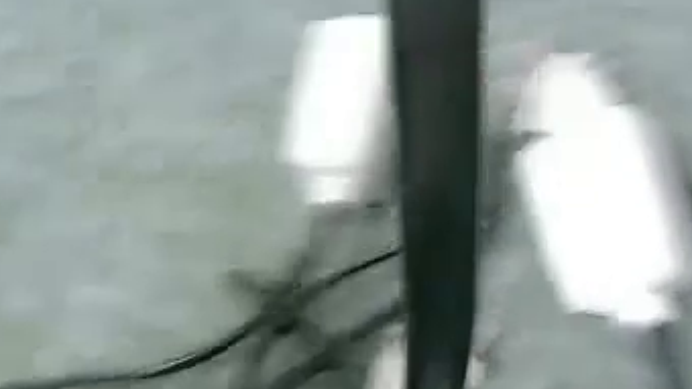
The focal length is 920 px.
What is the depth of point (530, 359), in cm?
24.5
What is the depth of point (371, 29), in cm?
26.8
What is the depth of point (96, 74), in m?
0.319
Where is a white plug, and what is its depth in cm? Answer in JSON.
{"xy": [340, 100], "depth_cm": 25.5}
